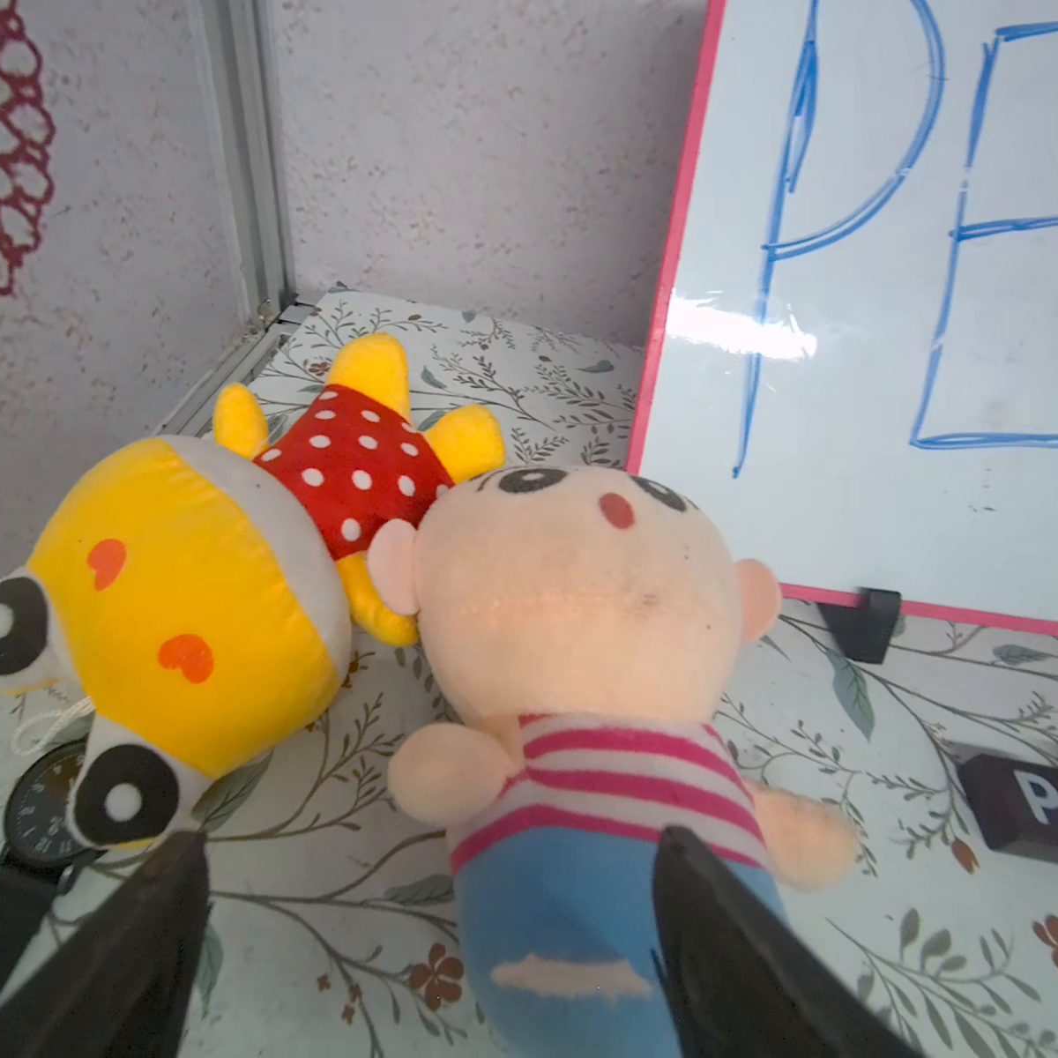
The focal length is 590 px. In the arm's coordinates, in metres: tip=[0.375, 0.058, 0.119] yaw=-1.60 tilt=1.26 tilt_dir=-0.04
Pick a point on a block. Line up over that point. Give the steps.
Block: at (1030, 813)
Spot straight below the gripper: (434, 995)
Offset right in the picture ≈ 0.209 m
Offset up in the picture ≈ 0.049 m
Picture right, in the arm's axes = (cos(yaw), sin(yaw)) = (cos(-1.60), sin(-1.60)) = (-0.029, -1.000)
Picture up, in the arm's axes = (-sin(yaw), cos(yaw)) = (1.000, -0.029)
Move = offset right × picture right + offset up × picture up = 0.209 × (-0.029, -1.000) + 0.049 × (1.000, -0.029) = (0.043, -0.210) m
New position = tip + move = (0.375, 0.058) + (0.043, -0.210) = (0.418, -0.152) m
Distance to move = √(0.043² + (-0.210)²) = 0.214 m
Lined up to begin with (within 0.02 m)? 0.214 ≥ 0.02, so no
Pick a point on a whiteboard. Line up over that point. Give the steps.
Whiteboard: at (989, 398)
Spot straight below the gripper: (434, 995)
Offset right in the picture ≈ 0.224 m
Offset up in the picture ≈ 0.175 m
Picture right, in the arm's axes = (cos(yaw), sin(yaw)) = (cos(-1.60), sin(-1.60)) = (-0.029, -1.000)
Picture up, in the arm's axes = (-sin(yaw), cos(yaw)) = (1.000, -0.029)
Move = offset right × picture right + offset up × picture up = 0.224 × (-0.029, -1.000) + 0.175 × (1.000, -0.029) = (0.169, -0.229) m
New position = tip + move = (0.375, 0.058) + (0.169, -0.229) = (0.544, -0.171) m
Distance to move = √(0.169² + (-0.229)²) = 0.285 m
Lined up to begin with (within 0.02 m)? 0.285 ≥ 0.02, so no
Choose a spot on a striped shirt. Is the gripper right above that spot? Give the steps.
Striped shirt: at (619, 777)
Spot straight below the gripper: (434, 995)
Offset right in the picture ≈ 0.045 m
Offset up in the picture ≈ 0.032 m
Picture right, in the arm's axes = (cos(yaw), sin(yaw)) = (cos(-1.60), sin(-1.60)) = (-0.029, -1.000)
Picture up, in the arm's axes = (-sin(yaw), cos(yaw)) = (1.000, -0.029)
Move = offset right × picture right + offset up × picture up = 0.045 × (-0.029, -1.000) + 0.032 × (1.000, -0.029) = (0.031, -0.046) m
New position = tip + move = (0.375, 0.058) + (0.031, -0.046) = (0.406, 0.012) m
Distance to move = √(0.031² + (-0.046)²) = 0.055 m
Lined up (within 0.02 m)? 0.055 ≥ 0.02, so no
